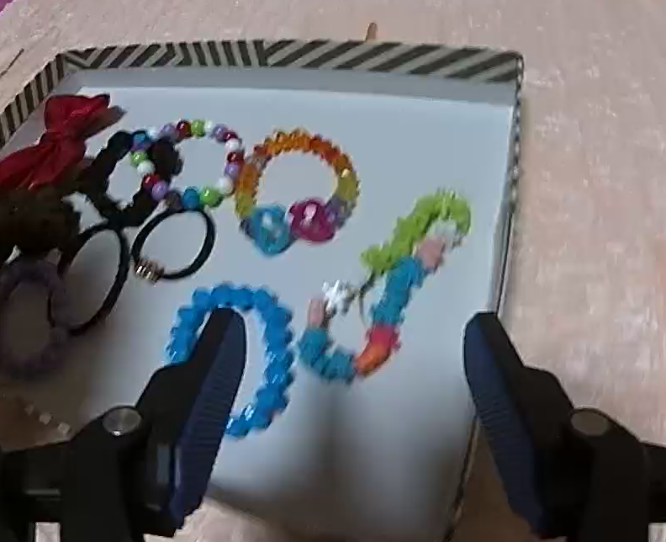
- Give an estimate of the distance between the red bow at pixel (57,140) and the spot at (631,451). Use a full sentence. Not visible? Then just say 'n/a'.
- The actual distance between the red bow at pixel (57,140) and the spot at (631,451) is close to 32.3 cm.
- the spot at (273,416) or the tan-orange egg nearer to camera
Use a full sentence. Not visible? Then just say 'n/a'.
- n/a
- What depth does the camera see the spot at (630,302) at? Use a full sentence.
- The spot at (630,302) is at a depth of 18.4 cm.
